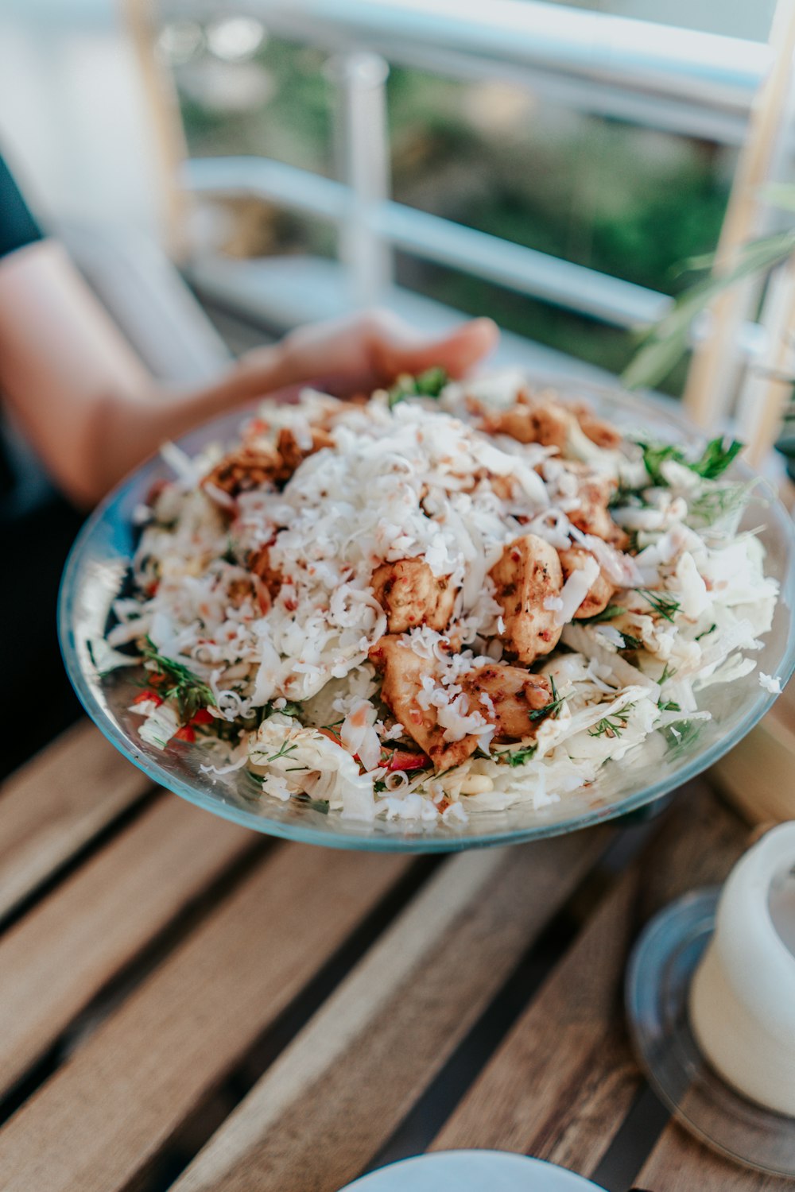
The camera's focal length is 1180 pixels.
- Measure longest side of the grilled chicken piece at (548,423).
(a) 5.6 cm
(b) 10.2 cm
- a
- Estimate the real-world distance between the white railing post at (362,169) and the grilled chicken piece at (548,423).
(a) 79.7 cm
(b) 10.2 cm
(c) 40.2 cm
(d) 20.3 cm
- a
- What depth would a depth sensor at the camera report for the grilled chicken piece at (548,423)?
(a) 45.5 cm
(b) 67.8 cm
- a
